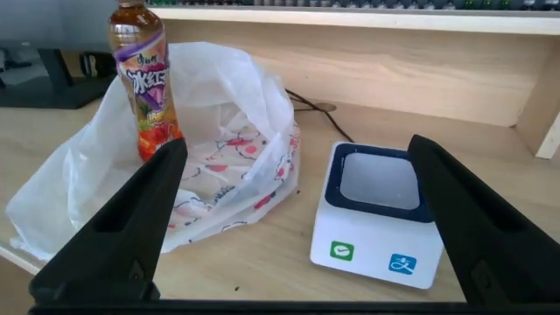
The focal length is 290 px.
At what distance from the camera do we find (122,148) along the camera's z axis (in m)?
0.399

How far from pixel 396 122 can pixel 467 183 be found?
0.475 m

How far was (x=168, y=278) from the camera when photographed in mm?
244

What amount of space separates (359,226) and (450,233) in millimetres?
144

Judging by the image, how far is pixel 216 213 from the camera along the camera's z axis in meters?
0.300

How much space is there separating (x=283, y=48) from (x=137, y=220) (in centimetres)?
58.9

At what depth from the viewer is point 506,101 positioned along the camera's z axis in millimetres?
486

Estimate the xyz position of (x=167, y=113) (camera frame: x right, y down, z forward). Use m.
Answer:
(-0.148, -0.058, 0.386)

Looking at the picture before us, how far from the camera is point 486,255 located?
0.075 metres

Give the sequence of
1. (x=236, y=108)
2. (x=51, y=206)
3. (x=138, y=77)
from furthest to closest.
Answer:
1. (x=236, y=108)
2. (x=138, y=77)
3. (x=51, y=206)

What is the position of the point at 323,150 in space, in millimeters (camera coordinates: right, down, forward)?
(71, -9, 444)

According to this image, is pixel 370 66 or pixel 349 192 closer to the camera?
pixel 349 192

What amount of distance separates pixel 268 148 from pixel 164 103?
150 mm

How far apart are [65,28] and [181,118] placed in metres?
0.361

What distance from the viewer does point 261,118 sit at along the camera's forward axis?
1.422 ft

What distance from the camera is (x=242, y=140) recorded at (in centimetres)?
46.1

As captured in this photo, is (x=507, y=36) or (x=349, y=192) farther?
(x=507, y=36)

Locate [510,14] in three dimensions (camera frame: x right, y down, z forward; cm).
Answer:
(30.9, -18.8, 37.5)

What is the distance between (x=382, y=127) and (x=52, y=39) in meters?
0.705

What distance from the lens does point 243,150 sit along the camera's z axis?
1.438 ft

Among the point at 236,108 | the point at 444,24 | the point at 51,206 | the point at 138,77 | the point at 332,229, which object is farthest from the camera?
the point at 236,108

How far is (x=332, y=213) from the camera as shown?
0.237 metres

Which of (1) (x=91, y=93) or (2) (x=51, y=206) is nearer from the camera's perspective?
(2) (x=51, y=206)
